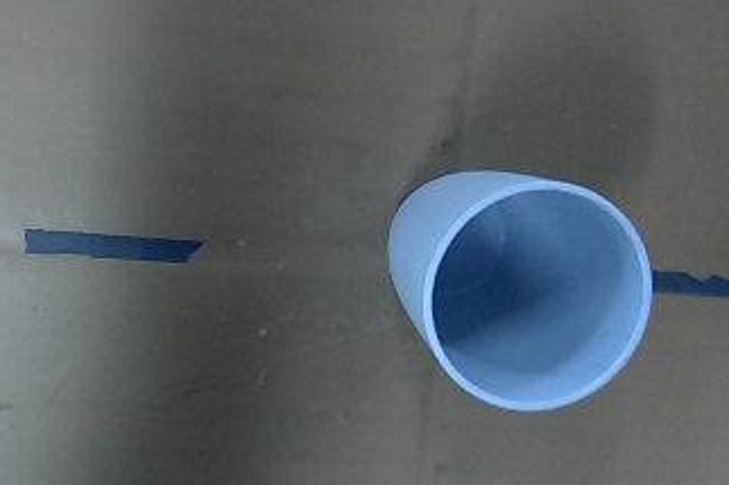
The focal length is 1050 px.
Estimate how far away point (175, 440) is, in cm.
45.8
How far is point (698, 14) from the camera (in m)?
0.446
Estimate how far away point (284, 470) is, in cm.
46.4
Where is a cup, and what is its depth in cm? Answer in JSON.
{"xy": [519, 270], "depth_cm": 44.0}
